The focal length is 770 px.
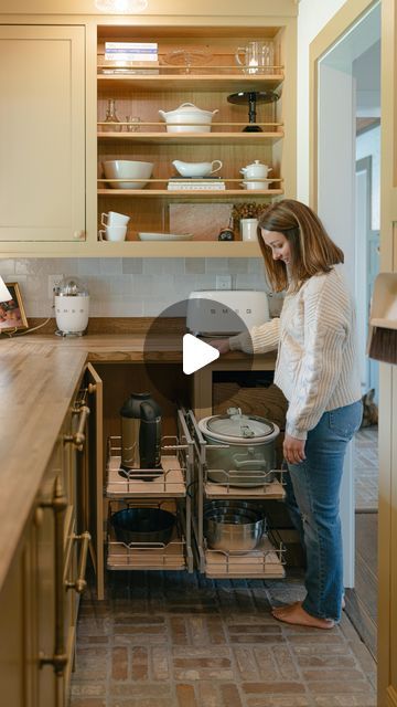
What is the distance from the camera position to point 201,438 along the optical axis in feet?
8.94

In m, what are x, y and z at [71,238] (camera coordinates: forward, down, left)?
(3.40, -0.51, 0.56)

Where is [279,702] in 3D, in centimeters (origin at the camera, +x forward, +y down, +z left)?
(224, 101, -24)

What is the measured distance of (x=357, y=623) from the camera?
2.74 metres

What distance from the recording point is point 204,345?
3.10 metres

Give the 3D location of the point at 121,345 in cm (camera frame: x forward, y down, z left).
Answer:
(322, -3, 32)

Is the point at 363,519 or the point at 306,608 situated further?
the point at 363,519

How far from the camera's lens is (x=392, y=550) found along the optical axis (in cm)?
201

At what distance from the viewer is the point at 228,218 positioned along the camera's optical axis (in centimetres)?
371

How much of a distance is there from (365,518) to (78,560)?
1.77 metres

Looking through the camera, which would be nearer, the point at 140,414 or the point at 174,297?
the point at 140,414

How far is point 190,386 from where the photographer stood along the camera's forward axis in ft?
11.1

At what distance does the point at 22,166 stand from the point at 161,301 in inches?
35.9

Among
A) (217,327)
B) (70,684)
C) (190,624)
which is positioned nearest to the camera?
(70,684)

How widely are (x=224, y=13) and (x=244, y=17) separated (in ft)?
0.29

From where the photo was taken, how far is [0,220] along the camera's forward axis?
133 inches

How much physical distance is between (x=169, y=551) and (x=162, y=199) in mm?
1693

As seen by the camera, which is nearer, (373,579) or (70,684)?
(70,684)

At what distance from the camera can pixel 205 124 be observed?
340 centimetres

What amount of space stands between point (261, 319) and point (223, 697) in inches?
60.4

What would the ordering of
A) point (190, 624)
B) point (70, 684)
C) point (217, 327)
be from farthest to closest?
point (217, 327)
point (190, 624)
point (70, 684)

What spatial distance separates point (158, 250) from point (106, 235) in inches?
11.0

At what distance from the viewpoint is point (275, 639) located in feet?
8.58
